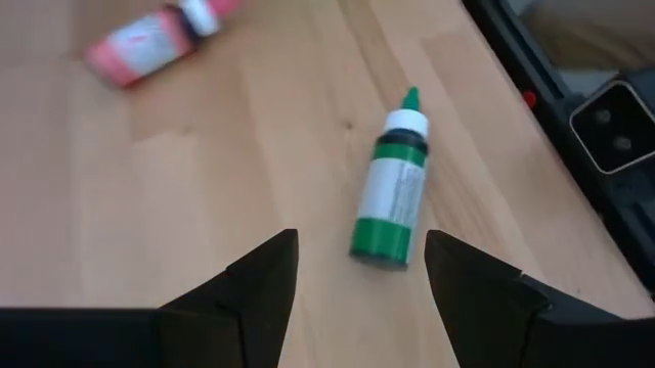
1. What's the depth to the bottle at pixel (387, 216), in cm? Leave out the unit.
18.3
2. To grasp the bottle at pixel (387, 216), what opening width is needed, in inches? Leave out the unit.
1.3
